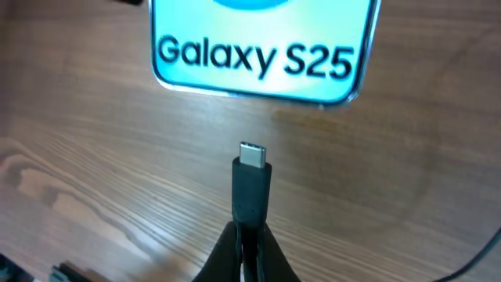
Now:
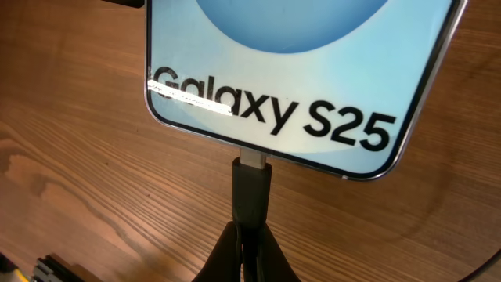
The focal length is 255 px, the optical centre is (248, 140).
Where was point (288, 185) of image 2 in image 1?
[287, 178]
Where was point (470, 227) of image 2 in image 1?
[460, 204]
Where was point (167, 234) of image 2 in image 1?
[174, 234]
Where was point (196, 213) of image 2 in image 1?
[201, 211]
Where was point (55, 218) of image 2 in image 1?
[67, 226]
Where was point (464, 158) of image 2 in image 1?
[450, 140]
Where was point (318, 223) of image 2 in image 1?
[317, 212]
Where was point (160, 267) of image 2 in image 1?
[169, 266]
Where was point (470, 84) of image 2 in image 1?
[450, 70]
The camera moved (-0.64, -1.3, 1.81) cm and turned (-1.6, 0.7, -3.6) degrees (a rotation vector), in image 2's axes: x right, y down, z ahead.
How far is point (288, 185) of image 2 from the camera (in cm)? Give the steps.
Match in image 1: (287, 178)
Lens distortion: small
Without the rotation = (287, 178) rotated by (1.6, -0.7, 3.6) degrees = (281, 173)
Parallax in y = 173 - 185 = -12 px
Pixels from centre = 173 - 140 = 33 px
Depth = (focal length * move down - pixels from centre * move ahead) / parallax = (255 * (-1.3) - 33 * 1.81) / (-12) = (-331.5 - 59.73) / (-12) = -391.23 / (-12) = 32.6 cm
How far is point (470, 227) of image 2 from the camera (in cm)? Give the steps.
Match in image 1: (460, 204)
Lens distortion: small
Without the rotation = (460, 204) rotated by (1.6, -0.7, 3.6) degrees = (449, 209)
Parallax in x = 449 - 470 = -21 px
Pixels from centre = 449 - 248 = 201 px
Depth = (focal length * move right - pixels from centre * move ahead) / parallax = (255 * (-0.64) - 201 * 1.81) / (-21) = (-163.2 - 363.81) / (-21) = -527.01 / (-21) = 25.1 cm
